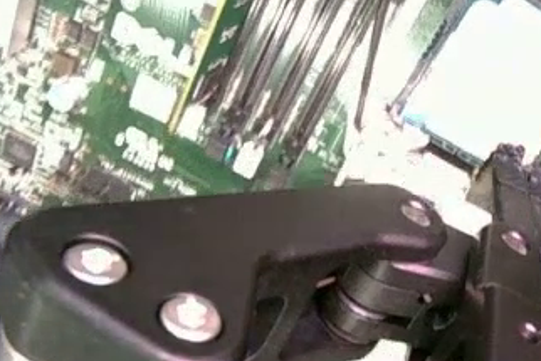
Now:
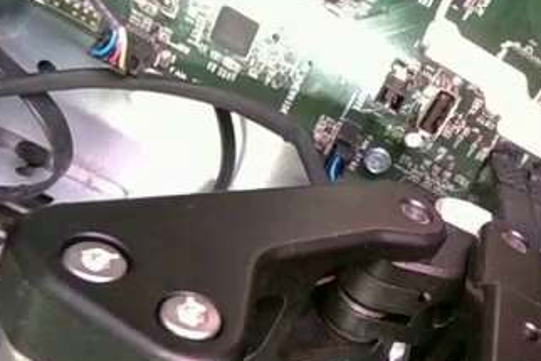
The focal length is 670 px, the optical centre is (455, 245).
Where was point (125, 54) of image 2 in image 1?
hidden
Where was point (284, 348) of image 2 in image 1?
on the gripper
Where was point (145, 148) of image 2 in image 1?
hidden
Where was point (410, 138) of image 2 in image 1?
hidden
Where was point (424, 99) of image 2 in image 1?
hidden
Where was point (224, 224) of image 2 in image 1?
on the gripper
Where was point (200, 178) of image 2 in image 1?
hidden
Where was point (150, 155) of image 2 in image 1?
hidden
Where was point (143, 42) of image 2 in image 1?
hidden
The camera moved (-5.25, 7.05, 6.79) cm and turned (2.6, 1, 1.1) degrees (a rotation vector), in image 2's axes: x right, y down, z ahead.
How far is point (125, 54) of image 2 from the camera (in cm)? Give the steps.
Same point in image 1: hidden, so can't triangulate
Estimated depth ≈ 16.9 cm
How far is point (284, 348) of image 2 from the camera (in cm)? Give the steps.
Same point in image 1: it moves with the camera, so can't triangulate
Estimated depth ≈ 10.2 cm
